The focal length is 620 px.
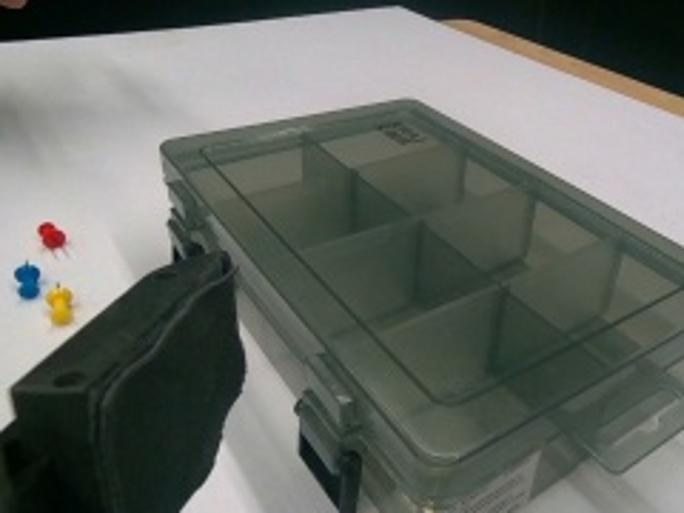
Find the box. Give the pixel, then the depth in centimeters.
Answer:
(434, 286), 24.2 centimeters

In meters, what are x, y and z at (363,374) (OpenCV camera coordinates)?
(0.006, 0.031, 0.164)

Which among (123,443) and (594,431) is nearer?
(123,443)

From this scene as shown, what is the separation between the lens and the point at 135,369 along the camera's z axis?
6.7 centimetres

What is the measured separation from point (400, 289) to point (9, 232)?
18.8 cm

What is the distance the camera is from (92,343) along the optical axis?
7.0 centimetres

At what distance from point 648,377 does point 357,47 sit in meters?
0.464

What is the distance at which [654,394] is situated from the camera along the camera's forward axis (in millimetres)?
166

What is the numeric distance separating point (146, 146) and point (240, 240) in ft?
0.653

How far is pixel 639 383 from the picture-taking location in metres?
0.169

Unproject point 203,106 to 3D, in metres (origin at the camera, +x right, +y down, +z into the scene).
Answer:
(-0.092, -0.103, 0.441)

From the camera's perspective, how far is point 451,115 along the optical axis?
17.16 inches

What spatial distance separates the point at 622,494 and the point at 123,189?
279 millimetres

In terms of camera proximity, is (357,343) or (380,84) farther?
(380,84)

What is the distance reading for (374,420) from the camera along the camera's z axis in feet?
0.518

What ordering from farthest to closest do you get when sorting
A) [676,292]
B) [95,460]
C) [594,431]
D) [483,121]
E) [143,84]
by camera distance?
1. [143,84]
2. [483,121]
3. [676,292]
4. [594,431]
5. [95,460]

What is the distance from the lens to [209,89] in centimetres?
46.9

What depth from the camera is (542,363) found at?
164 mm
